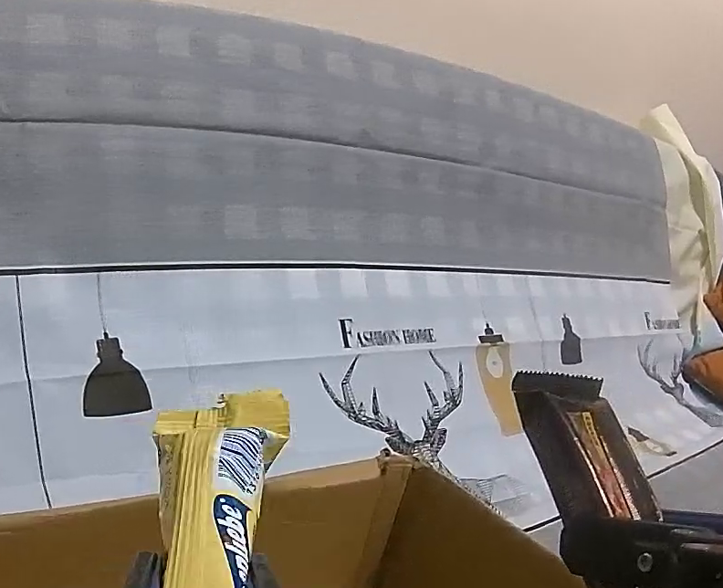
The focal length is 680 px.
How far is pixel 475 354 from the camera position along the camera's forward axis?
77.7cm

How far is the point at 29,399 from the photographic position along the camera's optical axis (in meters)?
0.465

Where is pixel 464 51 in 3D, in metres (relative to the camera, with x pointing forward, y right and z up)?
(0.966, 0.164, 0.360)

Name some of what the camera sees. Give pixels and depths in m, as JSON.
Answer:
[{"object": "open cardboard box", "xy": [342, 526], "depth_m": 0.394}, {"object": "yellow snack packet", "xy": [214, 526], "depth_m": 0.131}]

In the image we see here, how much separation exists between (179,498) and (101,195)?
0.454 meters

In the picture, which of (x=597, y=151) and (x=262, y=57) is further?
(x=597, y=151)

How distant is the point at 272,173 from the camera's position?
0.642 metres

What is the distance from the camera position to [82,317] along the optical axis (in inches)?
20.15

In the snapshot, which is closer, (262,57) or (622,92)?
(262,57)

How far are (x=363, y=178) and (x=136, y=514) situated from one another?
0.479 meters

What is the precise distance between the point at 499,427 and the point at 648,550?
59.7cm

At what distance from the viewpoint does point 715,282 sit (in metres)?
1.277

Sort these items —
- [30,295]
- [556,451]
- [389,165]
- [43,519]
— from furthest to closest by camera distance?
[389,165] > [30,295] > [43,519] > [556,451]

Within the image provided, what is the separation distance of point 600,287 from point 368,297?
45.8cm

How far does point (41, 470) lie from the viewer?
45.0 cm

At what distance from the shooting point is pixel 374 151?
0.722 metres

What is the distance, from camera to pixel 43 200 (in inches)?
19.94

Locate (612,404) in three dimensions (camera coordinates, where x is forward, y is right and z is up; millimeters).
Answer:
(921, 363, -141)
